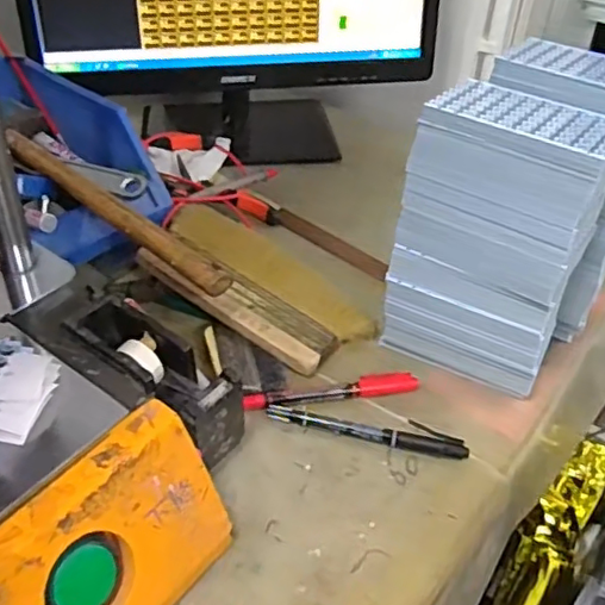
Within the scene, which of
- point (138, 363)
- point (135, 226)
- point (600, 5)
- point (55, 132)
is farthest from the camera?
point (600, 5)

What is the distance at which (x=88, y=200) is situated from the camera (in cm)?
54.9

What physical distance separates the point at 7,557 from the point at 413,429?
0.28 meters

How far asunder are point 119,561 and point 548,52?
439mm

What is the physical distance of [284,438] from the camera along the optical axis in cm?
48.0

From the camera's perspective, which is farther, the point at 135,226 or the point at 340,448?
the point at 135,226

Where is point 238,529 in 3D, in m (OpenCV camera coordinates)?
(-0.039, 0.139, 0.423)

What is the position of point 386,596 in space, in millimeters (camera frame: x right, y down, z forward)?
(48, 168, 402)

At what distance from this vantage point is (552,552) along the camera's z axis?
2.034ft

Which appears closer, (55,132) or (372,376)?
(372,376)

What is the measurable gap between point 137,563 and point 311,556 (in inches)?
4.21

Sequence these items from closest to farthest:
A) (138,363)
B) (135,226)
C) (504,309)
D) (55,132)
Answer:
(138,363)
(504,309)
(135,226)
(55,132)

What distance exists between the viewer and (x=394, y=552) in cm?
42.1

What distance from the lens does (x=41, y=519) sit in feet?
1.09

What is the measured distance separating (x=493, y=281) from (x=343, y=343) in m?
0.14

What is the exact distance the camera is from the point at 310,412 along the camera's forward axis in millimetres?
494

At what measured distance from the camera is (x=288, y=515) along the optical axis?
43.6cm

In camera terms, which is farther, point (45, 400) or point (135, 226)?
point (135, 226)

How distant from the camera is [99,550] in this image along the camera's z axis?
35.8 cm

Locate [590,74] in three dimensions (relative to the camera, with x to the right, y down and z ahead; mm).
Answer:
(194, -154, 461)

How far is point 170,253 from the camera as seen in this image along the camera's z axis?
50.4 centimetres

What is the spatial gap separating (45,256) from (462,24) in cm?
58.9

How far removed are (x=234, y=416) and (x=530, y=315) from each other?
210 millimetres
